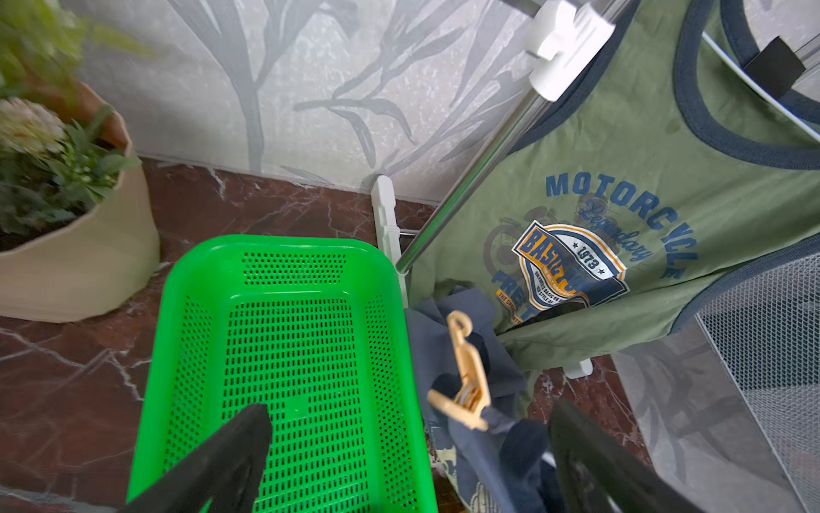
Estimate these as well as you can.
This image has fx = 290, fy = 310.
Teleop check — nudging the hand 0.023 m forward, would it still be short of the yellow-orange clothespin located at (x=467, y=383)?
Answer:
yep
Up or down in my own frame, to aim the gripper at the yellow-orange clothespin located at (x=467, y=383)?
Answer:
down
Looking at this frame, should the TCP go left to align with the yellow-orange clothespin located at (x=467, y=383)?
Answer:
nope
